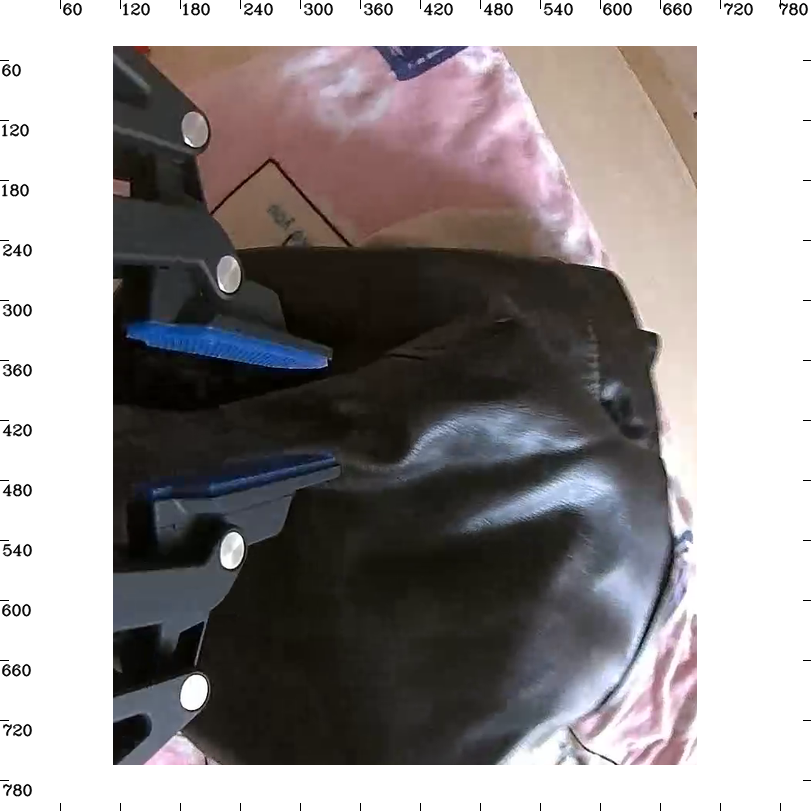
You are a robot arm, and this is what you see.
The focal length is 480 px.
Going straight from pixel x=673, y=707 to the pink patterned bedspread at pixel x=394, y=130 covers 63 centimeters.
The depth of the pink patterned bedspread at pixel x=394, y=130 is 32 centimeters.
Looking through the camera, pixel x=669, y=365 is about 91 centimeters away.
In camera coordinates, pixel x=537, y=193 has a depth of 33 centimeters.
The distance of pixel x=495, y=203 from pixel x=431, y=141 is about 7 centimeters.
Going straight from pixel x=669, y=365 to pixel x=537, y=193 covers 75 centimeters.
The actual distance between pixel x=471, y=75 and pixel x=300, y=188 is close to 17 centimeters.
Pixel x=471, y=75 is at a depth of 32 centimeters.
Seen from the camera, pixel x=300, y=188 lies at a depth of 31 centimeters.
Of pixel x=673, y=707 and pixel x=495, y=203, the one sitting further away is pixel x=673, y=707.
